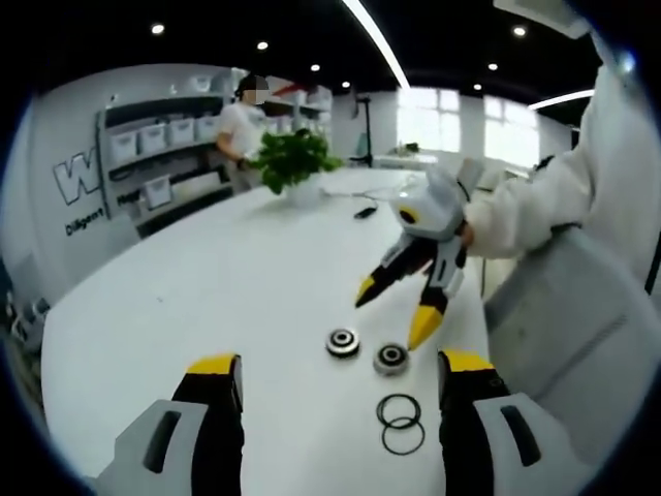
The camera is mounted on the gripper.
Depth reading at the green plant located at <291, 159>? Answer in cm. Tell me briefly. From the lens, the green plant located at <291, 159> is about 72.5 cm away.
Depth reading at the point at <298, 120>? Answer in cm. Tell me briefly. From the lens, the point at <298, 120> is about 313.4 cm away.
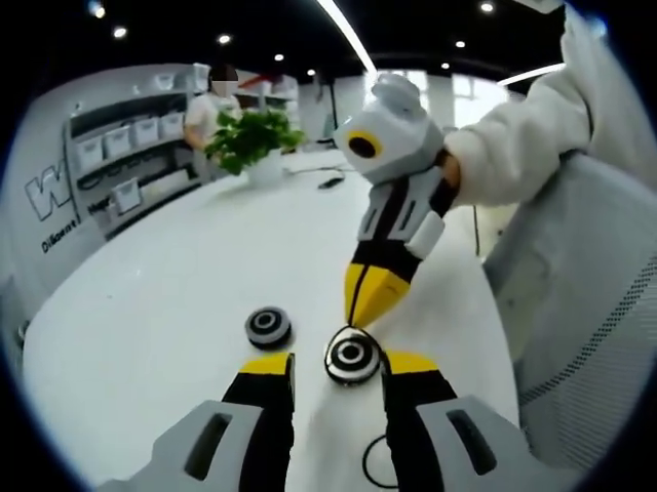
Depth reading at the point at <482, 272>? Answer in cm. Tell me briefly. From the lens, the point at <482, 272> is about 23.6 cm away.
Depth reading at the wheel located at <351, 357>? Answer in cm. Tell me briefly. From the lens, the wheel located at <351, 357> is about 14.8 cm away.
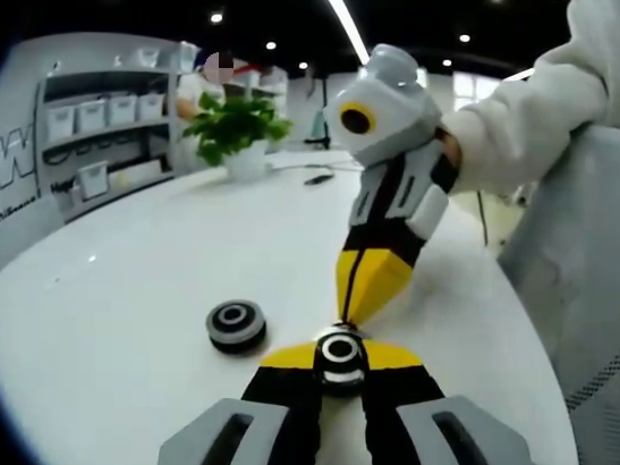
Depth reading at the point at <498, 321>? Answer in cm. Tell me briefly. From the lens, the point at <498, 321> is about 13.7 cm away.
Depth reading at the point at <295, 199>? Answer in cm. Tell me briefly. From the lens, the point at <295, 199> is about 49.5 cm away.
